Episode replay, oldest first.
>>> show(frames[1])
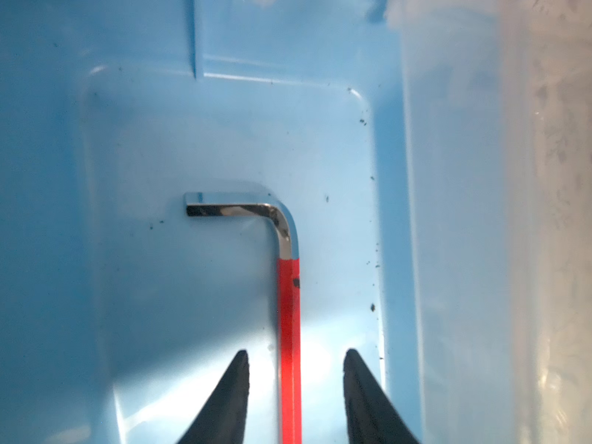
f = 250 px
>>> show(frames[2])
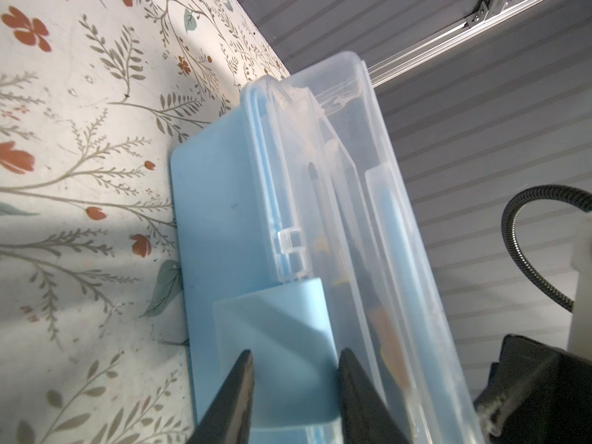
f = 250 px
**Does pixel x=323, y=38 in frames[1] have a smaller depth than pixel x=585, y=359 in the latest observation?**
Yes.

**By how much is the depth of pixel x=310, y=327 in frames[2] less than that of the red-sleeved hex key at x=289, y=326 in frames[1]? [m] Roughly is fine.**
0.03 m.

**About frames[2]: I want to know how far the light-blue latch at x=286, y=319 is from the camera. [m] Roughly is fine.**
0.09 m.

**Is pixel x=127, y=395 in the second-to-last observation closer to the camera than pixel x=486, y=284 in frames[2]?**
Yes.

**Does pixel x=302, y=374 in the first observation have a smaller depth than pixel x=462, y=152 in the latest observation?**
Yes.

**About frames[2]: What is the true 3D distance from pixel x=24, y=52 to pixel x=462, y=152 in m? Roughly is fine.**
0.74 m.

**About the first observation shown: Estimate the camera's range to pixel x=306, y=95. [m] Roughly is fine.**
0.13 m.

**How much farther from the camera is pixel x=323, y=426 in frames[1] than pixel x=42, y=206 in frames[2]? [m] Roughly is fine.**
0.04 m.

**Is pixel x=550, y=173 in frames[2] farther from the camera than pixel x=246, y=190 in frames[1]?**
Yes.

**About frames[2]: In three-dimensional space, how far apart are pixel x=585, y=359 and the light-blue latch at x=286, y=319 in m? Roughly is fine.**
0.16 m.

